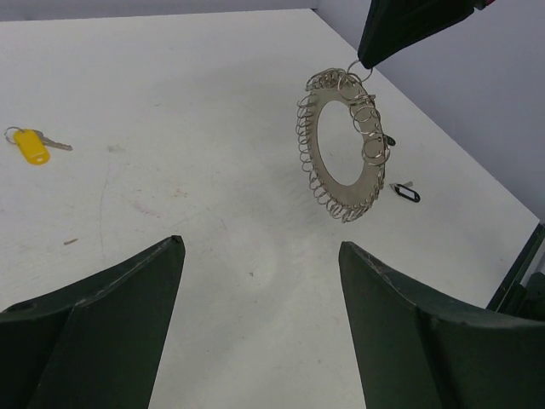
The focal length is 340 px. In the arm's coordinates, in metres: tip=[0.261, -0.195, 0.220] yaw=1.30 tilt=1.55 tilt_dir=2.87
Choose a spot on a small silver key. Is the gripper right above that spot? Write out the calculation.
Small silver key: pixel (46, 141)
Where the gripper would land: (187, 357)
Gap right in the image ≈ -0.196 m
Gap up in the image ≈ 0.207 m
Image right, in the arm's axes = (cos(yaw), sin(yaw)) = (cos(1.30), sin(1.30)) = (0.267, 0.964)
Image up, in the arm's axes = (-sin(yaw), cos(yaw)) = (-0.964, 0.267)
Move = gap right × image right + gap up × image up = -0.196 × (0.267, 0.964) + 0.207 × (-0.964, 0.267) = (-0.252, -0.134) m
Goal = tip + move = (0.261, -0.195) + (-0.252, -0.134) = (0.009, -0.329) m
Distance to move = √((-0.252)² + (-0.134)²) = 0.285 m
Lined up (within 0.02 m)? 0.285 ≥ 0.02, so no
